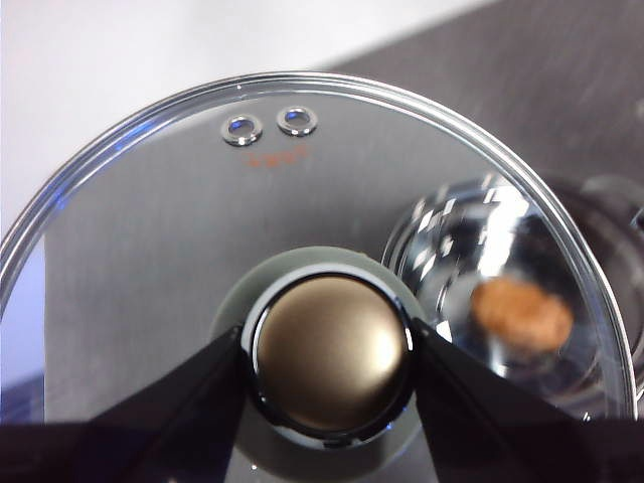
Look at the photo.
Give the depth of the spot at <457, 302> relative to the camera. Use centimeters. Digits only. 45.6
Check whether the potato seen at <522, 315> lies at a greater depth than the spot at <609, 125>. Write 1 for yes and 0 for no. 0
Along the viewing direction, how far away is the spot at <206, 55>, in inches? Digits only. 28.2
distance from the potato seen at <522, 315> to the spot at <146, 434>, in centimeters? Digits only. 41.8
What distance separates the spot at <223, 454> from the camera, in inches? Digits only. 4.1
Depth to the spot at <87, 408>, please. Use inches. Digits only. 19.8
